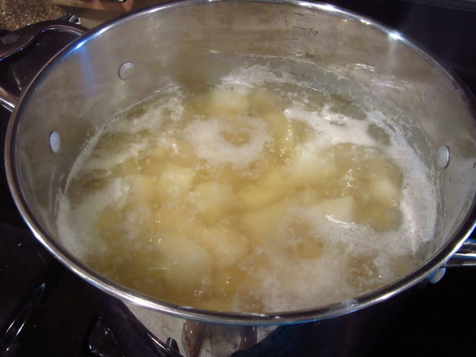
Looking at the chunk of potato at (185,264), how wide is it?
Approx. 3.0 centimetres

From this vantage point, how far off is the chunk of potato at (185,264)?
Approx. 41.0 centimetres

